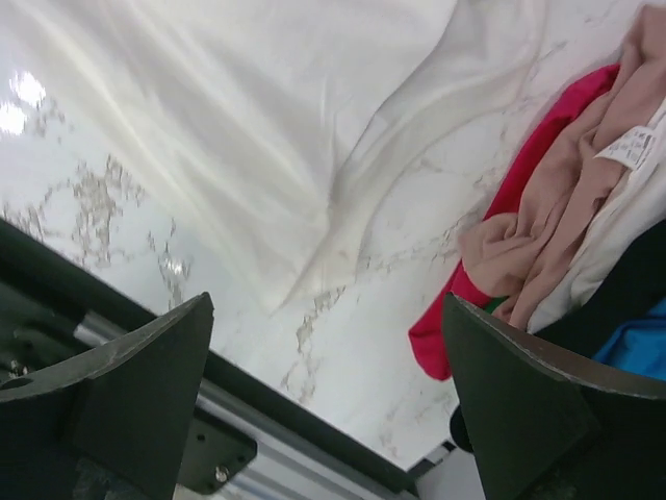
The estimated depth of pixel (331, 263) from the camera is 0.28 m.
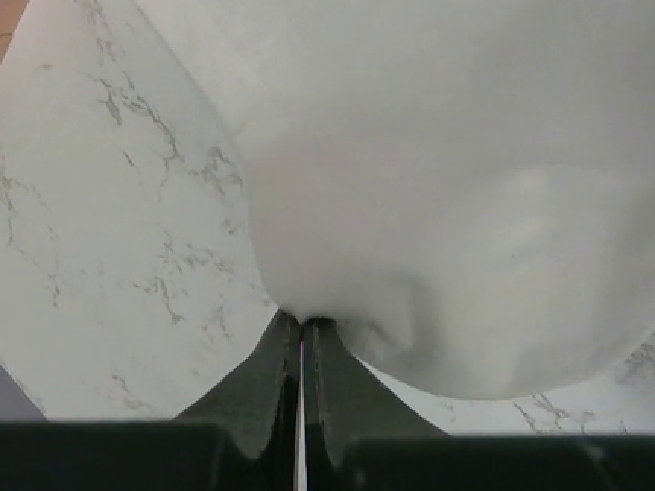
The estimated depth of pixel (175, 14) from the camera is 0.22 m.
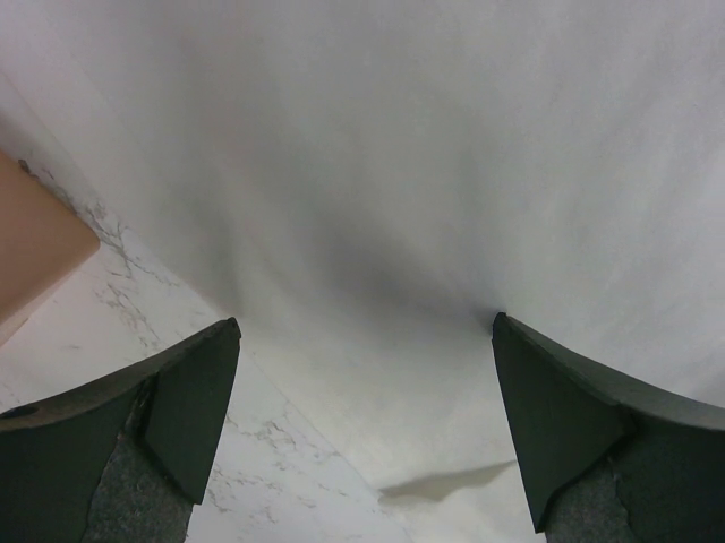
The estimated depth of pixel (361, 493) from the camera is 0.22 m.
